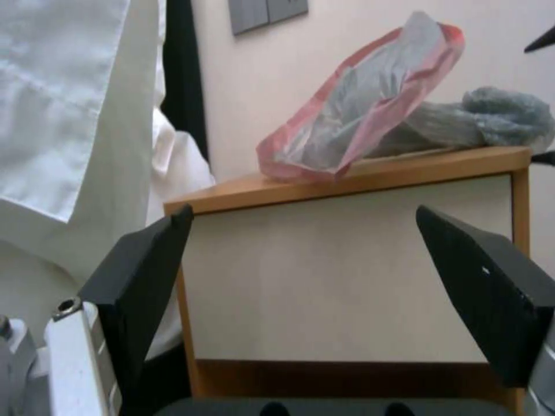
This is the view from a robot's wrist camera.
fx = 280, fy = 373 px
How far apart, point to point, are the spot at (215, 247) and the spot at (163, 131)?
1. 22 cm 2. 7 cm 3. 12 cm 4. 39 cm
1
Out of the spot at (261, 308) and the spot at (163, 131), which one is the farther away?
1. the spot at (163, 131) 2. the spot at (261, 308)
1
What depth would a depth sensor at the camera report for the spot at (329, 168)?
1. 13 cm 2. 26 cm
2
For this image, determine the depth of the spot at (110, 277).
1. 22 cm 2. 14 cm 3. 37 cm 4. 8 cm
4
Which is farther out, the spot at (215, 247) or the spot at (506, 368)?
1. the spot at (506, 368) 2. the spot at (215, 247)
2
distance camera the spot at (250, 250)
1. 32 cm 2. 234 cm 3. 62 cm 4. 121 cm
1
